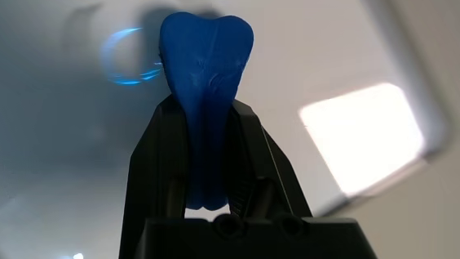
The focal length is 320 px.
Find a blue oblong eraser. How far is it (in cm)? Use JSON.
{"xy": [205, 77], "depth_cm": 12.0}
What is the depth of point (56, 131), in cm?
15.0
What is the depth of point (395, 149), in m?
0.19
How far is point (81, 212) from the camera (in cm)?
15.7
